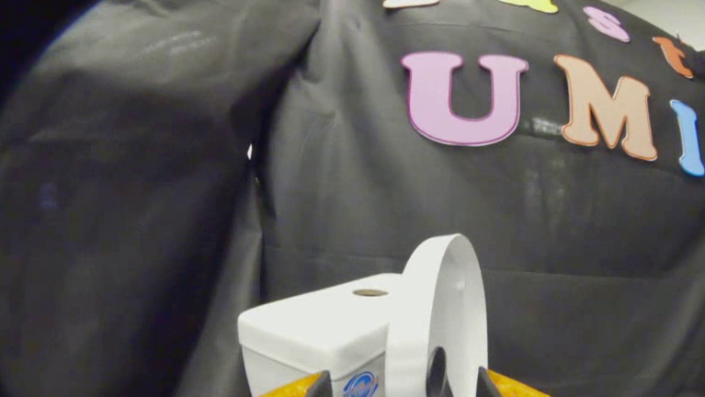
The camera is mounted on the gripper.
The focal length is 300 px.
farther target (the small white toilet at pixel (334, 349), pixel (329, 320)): pixel (329, 320)
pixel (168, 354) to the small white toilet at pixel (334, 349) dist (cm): 36.4
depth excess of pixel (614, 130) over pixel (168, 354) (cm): 17.3
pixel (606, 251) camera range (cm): 53.2
